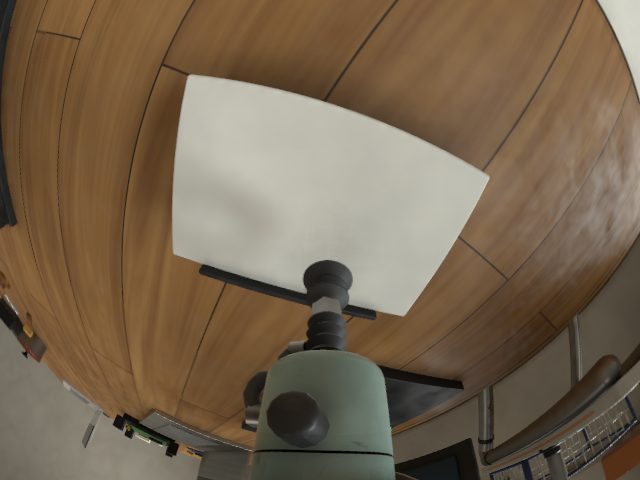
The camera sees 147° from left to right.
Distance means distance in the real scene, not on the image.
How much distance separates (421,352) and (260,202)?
0.929 ft

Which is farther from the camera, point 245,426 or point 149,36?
point 245,426

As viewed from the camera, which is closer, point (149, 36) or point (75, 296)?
point (149, 36)

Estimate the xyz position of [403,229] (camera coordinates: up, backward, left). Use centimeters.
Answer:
(0.6, -14.0, -4.9)

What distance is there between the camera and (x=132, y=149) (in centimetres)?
16.4

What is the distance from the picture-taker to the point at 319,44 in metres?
0.128

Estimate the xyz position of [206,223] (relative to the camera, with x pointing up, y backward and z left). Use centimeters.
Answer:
(1.0, -14.3, 7.0)

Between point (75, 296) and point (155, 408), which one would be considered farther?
point (155, 408)

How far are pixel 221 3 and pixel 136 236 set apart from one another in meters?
0.227

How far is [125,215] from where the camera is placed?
19.7 cm

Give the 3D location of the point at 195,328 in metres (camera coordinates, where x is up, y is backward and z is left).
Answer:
(-0.114, -0.278, 0.160)

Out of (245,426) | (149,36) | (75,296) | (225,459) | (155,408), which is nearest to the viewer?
(149,36)

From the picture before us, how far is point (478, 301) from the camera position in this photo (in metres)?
0.239

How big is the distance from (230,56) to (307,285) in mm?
159

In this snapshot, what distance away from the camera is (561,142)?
0.141 m

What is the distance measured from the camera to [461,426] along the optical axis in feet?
6.748

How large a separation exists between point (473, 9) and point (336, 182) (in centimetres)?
17.5

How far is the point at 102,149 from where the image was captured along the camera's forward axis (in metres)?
0.161

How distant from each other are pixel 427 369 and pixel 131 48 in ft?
1.671

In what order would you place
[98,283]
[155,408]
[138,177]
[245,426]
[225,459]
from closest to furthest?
[138,177] → [98,283] → [245,426] → [155,408] → [225,459]

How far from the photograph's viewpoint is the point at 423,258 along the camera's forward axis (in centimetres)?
15.0

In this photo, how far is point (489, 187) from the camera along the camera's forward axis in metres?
0.172

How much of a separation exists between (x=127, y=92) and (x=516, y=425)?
10.806 ft
